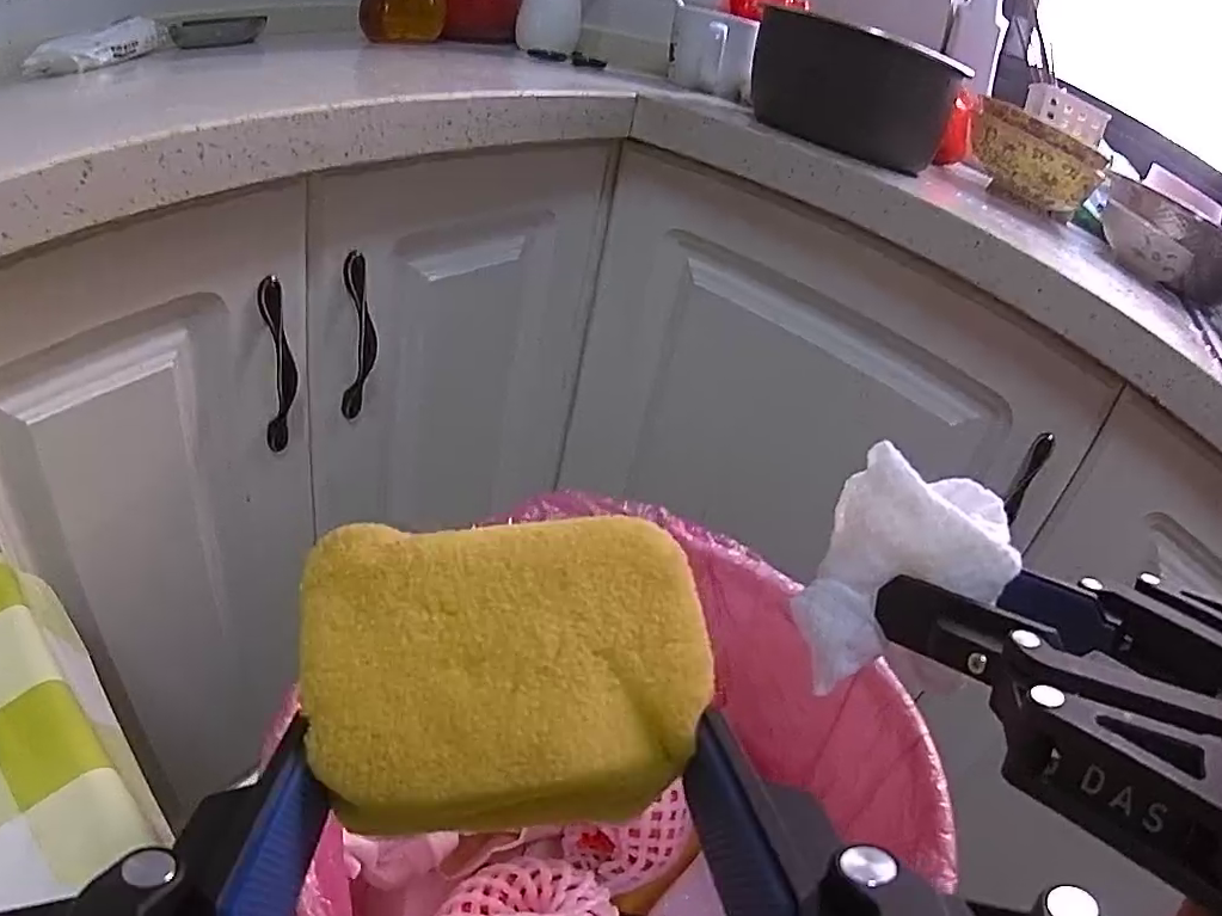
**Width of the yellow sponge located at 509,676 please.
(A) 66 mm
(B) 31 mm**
(A)

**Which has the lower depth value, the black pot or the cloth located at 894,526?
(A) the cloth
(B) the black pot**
(A)

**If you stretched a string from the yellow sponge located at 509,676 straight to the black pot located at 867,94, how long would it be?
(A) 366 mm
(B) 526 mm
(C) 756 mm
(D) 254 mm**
(B)

